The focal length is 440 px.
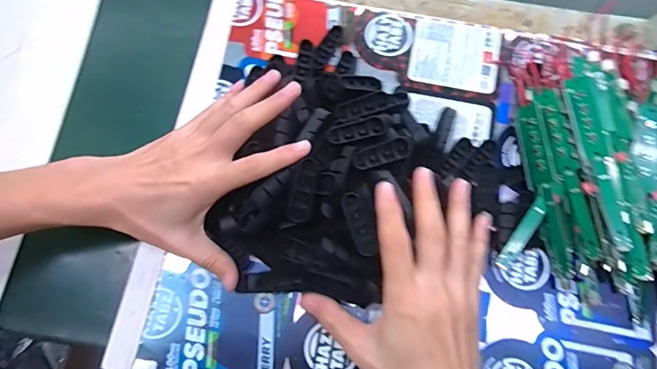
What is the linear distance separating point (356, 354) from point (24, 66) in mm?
406

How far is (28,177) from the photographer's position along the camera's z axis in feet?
1.076

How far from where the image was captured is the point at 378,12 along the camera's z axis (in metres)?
0.429

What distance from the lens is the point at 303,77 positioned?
15.53 inches

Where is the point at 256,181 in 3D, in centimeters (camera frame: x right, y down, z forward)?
(-5.5, -0.2, 33.9)

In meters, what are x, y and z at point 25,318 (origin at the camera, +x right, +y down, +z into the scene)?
(-0.255, 0.113, 0.373)

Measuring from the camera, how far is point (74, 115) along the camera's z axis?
16.31 inches

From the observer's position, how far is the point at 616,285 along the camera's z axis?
0.363m

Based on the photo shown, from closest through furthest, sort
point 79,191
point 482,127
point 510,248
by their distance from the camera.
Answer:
point 79,191 < point 510,248 < point 482,127

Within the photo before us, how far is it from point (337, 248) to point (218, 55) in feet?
0.715

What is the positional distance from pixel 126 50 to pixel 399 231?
318 millimetres

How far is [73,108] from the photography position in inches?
16.43

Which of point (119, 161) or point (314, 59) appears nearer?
point (119, 161)

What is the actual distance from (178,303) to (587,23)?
460 mm

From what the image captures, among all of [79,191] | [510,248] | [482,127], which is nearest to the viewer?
[79,191]

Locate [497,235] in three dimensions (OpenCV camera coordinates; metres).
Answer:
(0.142, 0.043, 0.371)

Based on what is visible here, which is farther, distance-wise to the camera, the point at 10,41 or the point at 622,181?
the point at 10,41

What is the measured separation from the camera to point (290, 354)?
35.4 cm

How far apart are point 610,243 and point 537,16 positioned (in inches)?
9.23

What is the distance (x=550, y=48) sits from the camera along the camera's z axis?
1.364 feet

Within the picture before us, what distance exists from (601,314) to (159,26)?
475 millimetres

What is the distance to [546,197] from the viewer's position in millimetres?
366

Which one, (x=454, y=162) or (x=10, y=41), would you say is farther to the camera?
(x=10, y=41)
